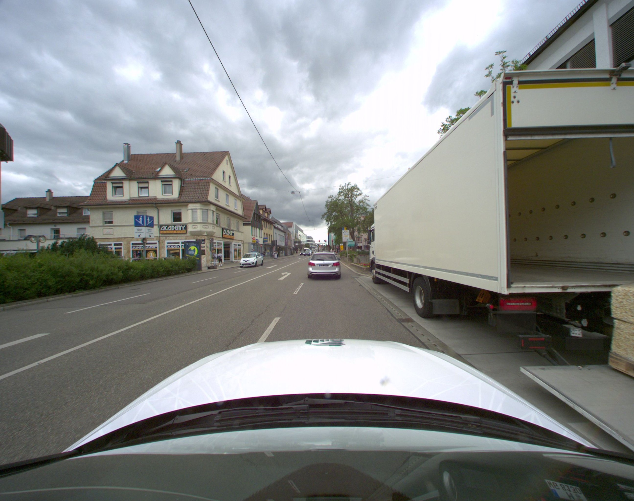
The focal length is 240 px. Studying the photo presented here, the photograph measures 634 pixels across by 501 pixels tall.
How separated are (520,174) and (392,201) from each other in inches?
118

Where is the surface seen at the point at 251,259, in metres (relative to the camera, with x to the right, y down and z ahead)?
(-7.34, 1.06, 25.03)

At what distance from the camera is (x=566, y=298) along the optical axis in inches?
121

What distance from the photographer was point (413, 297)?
19.0 feet

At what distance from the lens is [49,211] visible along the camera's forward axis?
3145cm

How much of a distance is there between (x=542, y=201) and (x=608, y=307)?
137 inches

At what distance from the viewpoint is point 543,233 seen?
16.5ft

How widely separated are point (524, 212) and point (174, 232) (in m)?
29.6

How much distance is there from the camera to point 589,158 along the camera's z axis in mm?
4103

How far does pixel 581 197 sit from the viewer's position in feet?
14.0

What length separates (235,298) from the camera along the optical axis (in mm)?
7549

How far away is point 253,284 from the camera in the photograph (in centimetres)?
1099

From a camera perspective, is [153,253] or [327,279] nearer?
[327,279]

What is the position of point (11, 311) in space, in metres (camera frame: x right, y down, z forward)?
(-9.23, 1.84, 7.06)

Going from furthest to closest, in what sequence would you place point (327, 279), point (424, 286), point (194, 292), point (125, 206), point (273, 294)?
point (125, 206), point (327, 279), point (194, 292), point (273, 294), point (424, 286)

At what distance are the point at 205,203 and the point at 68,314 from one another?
2187cm

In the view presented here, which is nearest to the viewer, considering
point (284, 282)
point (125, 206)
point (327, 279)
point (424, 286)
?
point (424, 286)

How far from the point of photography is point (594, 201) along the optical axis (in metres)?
4.04

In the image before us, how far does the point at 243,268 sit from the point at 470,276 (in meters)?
22.7

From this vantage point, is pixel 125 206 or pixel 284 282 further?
pixel 125 206

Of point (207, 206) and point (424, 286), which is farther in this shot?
point (207, 206)

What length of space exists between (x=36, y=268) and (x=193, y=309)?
763 cm

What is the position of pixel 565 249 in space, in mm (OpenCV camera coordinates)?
(4699, 4, 4559)
